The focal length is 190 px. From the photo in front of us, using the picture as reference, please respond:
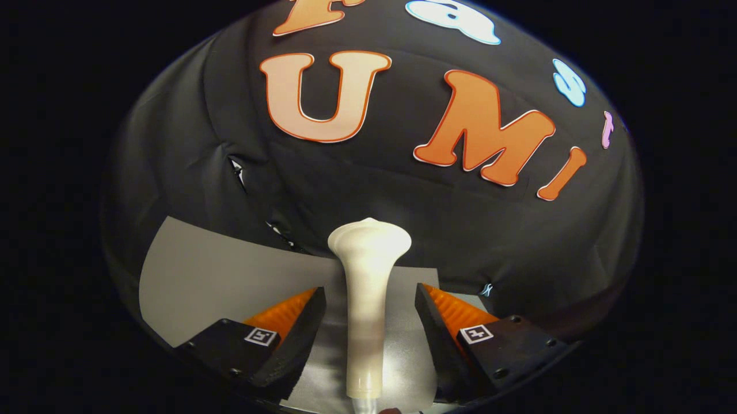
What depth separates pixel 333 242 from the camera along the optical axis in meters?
0.256

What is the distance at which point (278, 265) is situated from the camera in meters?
0.225

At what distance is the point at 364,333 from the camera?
15.1cm

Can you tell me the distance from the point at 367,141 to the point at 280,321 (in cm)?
49.5

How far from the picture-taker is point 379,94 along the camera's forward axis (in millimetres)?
360

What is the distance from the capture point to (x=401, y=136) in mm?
445

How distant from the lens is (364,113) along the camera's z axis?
0.407 m

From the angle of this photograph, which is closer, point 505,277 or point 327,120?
point 327,120

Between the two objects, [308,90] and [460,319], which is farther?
[308,90]

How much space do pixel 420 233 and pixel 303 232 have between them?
62.2 cm

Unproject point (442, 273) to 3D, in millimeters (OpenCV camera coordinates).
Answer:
(423, 416, 1056)

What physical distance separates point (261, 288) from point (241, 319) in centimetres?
6.3

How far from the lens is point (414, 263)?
985 millimetres

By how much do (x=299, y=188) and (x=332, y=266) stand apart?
544mm

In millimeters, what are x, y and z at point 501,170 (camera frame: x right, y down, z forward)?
(388, -153, 461)

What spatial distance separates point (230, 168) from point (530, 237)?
4.570 feet

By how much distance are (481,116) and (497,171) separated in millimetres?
208

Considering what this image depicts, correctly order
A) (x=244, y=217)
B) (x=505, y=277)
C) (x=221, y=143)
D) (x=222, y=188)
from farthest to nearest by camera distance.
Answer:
(x=505, y=277)
(x=244, y=217)
(x=222, y=188)
(x=221, y=143)

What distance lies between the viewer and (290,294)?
0.199 meters

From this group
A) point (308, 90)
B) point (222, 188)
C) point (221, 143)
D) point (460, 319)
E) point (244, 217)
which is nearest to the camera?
point (460, 319)

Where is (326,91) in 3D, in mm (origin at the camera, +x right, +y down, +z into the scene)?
(-117, -353, 362)

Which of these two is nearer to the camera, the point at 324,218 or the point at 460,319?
the point at 460,319

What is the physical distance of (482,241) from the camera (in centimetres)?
75.0
